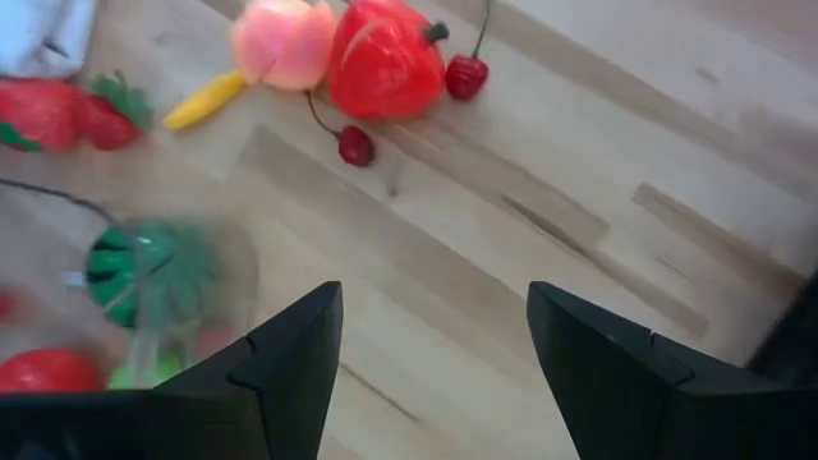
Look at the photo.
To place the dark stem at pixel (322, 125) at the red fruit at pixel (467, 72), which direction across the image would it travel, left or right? Right.
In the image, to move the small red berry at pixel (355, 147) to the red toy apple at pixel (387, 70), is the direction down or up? Up.
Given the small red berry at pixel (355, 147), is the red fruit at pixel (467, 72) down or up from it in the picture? Up.
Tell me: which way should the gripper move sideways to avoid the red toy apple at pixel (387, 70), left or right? Right.
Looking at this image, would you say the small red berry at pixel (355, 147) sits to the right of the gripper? No.
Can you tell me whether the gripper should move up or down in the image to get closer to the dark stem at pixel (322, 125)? Up.
